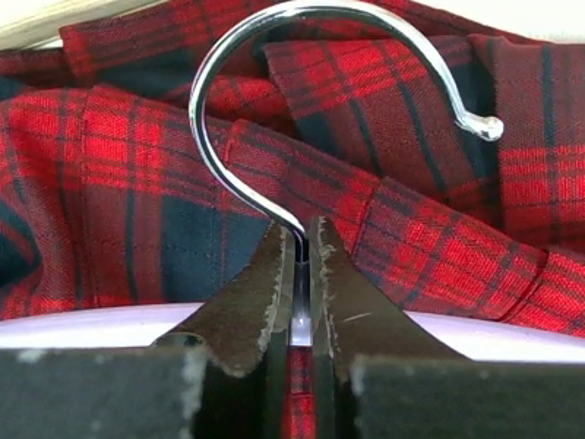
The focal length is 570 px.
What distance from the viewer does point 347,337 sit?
84 mm

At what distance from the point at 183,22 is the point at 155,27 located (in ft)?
0.04

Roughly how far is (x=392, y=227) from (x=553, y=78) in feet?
0.26

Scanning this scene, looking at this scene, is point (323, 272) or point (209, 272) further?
point (209, 272)

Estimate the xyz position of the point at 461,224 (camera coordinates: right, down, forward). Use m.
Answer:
(0.061, 0.002, 0.204)

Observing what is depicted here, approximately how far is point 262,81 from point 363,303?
0.16 meters

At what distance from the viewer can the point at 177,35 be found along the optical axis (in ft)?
0.81

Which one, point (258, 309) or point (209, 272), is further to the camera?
point (209, 272)

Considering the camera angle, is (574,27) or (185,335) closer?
(185,335)

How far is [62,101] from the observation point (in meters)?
0.22

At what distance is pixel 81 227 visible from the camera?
0.758 ft

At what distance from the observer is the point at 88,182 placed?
227mm

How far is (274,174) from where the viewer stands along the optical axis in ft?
0.72

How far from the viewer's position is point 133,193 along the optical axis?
226 millimetres

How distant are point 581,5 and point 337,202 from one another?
0.417ft

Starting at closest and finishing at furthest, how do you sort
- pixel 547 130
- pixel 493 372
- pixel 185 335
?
pixel 493 372 → pixel 185 335 → pixel 547 130

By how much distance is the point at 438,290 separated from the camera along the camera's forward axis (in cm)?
20.6

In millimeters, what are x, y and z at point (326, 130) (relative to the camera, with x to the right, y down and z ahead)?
(14, -35, 228)

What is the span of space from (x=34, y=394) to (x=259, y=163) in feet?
0.60

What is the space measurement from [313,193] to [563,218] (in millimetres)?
93

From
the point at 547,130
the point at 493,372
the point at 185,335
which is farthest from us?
the point at 547,130

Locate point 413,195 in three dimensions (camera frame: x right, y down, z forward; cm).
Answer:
(4.4, -0.9, 20.8)

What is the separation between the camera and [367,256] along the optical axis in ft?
0.69
